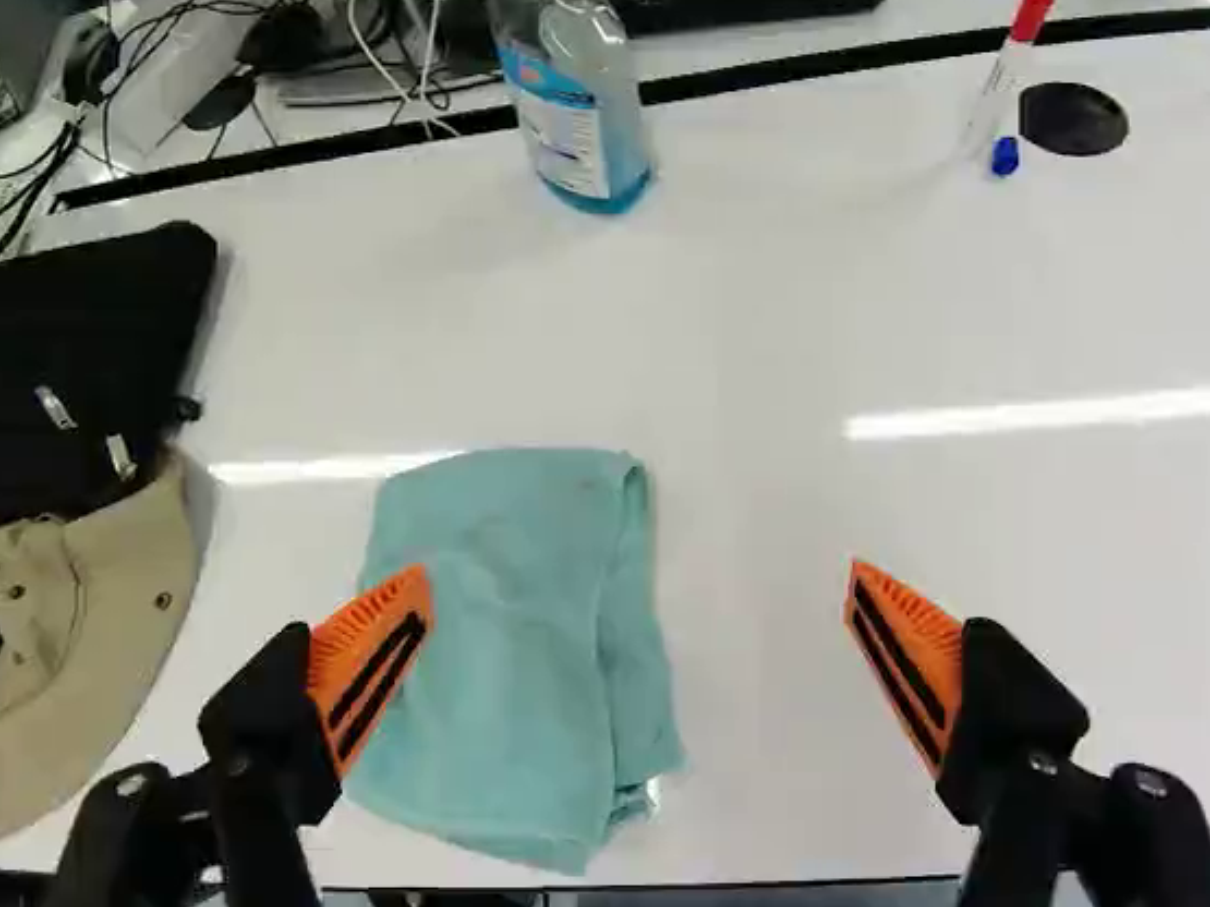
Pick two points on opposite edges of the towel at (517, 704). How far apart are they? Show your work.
True size ≈ 21.8 cm
Endpoints: (507, 857), (536, 451)
Size in pixels = √((536 - 507)² + (857 - 451)²) = 407 px
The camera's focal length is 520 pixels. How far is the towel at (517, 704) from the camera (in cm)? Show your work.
Depth = focal length × true size / size in pixels = 520 × 21.8 / 407 = 27.9 cm
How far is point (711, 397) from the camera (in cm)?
36.6
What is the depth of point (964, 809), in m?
0.114
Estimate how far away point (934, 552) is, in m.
0.309
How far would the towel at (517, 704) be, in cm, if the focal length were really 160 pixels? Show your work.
Depth = focal length × true size / size in pixels = 160 × 21.8 / 407 = 8.6 cm
